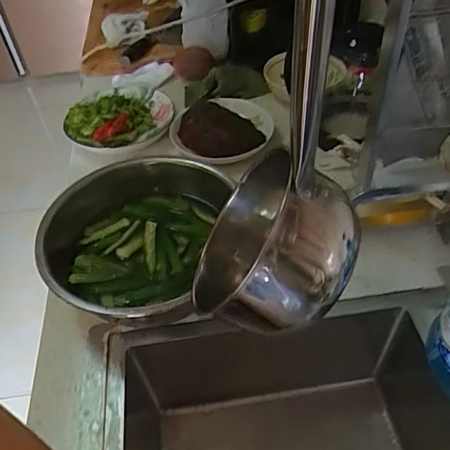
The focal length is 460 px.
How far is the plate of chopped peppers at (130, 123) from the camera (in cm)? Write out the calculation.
Edge pixels: (63, 119), (173, 119)
Real size ≈ 19.8 cm
Size in pixels = 173 - 63 = 110 px
Distance from the camera = focal length × real size / size in pixels = 460 × 19.8 / 110 = 82.8 cm
